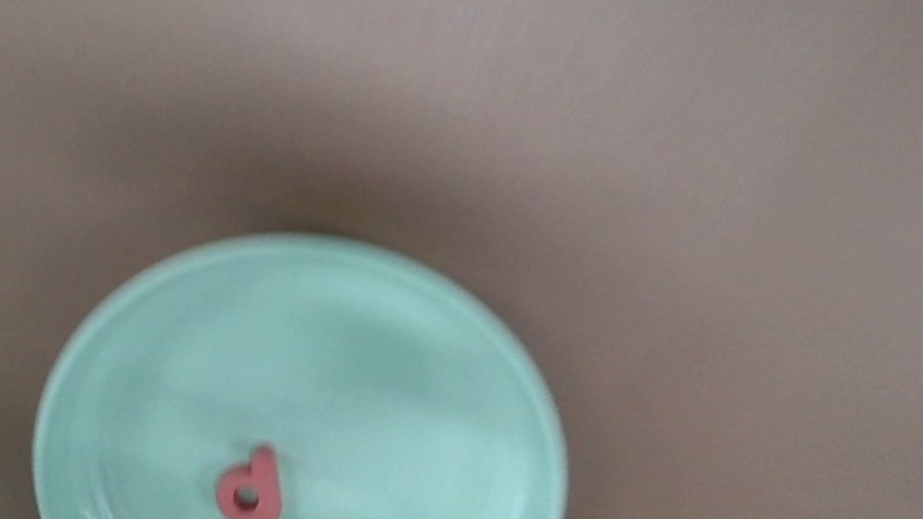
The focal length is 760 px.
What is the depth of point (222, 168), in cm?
26.9
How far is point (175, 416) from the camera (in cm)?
29.3
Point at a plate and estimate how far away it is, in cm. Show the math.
Position in the image: (321, 350)
Opposite edges: (35, 469), (564, 469)
Size in pixels = 564 − 35 = 529 px
Physical size ≈ 19.4 cm
Depth = focal length × physical size ÷ size in pixels = 760 × 19.4 ÷ 529 = 27.9 cm
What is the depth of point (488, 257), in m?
0.278
